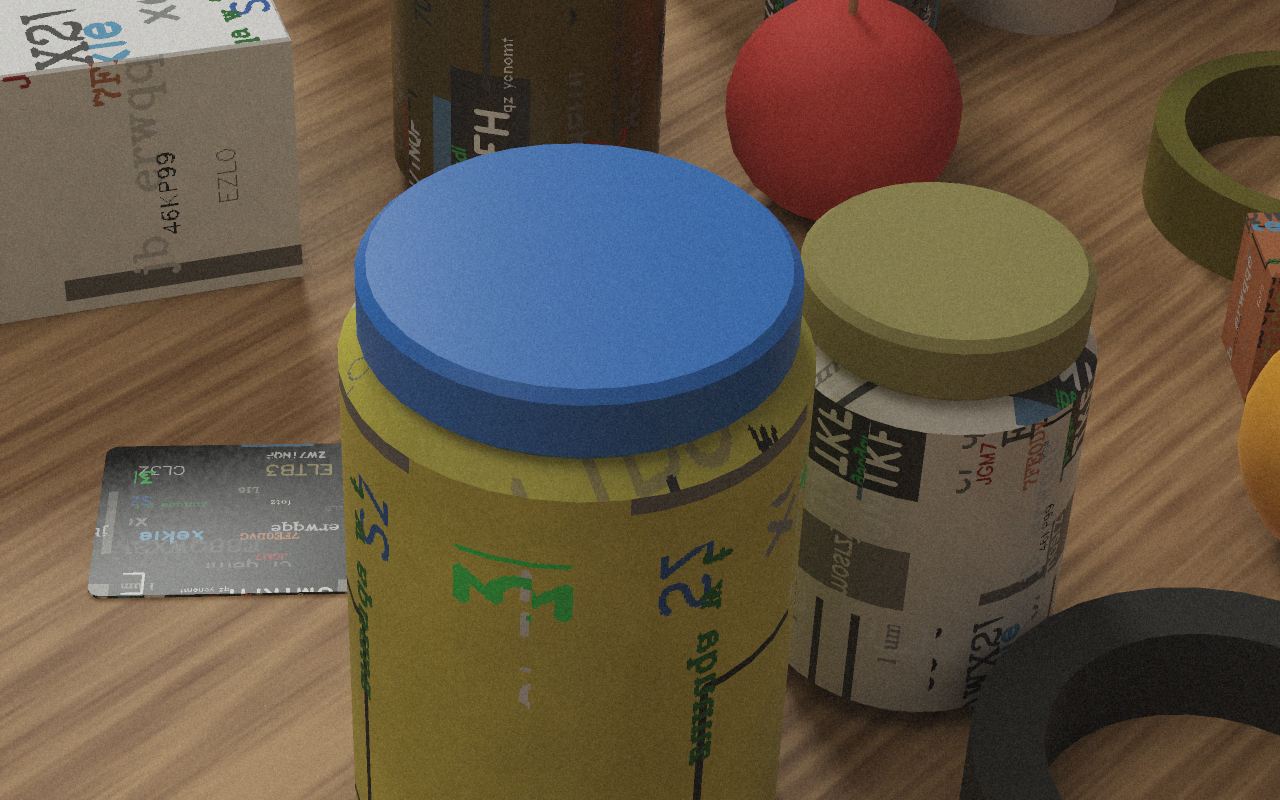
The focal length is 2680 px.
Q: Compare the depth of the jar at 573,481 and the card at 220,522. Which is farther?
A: The card, it's more distant.
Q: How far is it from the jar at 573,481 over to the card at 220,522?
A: Best guess: 0.194 m.
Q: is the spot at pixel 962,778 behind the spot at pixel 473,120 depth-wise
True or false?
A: False.
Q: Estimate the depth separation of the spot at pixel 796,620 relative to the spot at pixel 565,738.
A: Depth difference is 0.092 m.
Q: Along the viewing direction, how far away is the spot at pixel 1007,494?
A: 0.545 m from the camera.
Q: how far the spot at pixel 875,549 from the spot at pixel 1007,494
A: Around 0.030 m, point to point.
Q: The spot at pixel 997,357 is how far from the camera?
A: Maybe 0.525 m.
